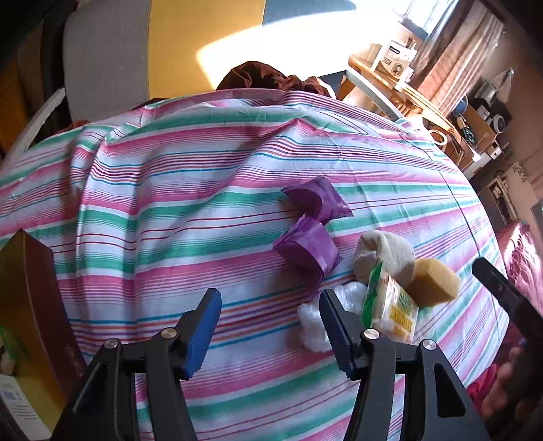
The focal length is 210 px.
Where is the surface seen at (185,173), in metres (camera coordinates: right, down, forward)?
(-0.089, -0.068, 0.202)

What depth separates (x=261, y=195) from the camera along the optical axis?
21.3cm

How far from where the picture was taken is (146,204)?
7.05 inches

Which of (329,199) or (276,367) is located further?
(329,199)

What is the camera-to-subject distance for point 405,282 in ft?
0.596

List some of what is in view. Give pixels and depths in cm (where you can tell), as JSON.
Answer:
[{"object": "purple packets", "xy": [306, 246], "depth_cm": 15.7}, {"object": "cotton", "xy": [313, 327], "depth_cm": 13.8}, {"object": "table", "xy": [176, 189], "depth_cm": 19.2}, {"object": "box", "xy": [28, 305]}]

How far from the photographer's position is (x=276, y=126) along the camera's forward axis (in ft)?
0.787

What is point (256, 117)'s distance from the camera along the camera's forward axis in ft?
0.741

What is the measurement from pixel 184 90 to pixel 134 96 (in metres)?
0.187

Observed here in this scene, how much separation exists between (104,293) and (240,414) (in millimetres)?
148

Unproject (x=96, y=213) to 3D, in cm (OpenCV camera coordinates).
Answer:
(-16.6, -2.3, 14.7)

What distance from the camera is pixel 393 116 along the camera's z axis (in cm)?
48.6

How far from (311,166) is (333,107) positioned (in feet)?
0.519

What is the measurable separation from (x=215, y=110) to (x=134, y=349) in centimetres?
25.1

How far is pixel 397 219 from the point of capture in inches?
9.91

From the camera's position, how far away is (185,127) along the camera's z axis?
0.703ft

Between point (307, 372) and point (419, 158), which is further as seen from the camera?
point (419, 158)

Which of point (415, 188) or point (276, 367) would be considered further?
point (415, 188)
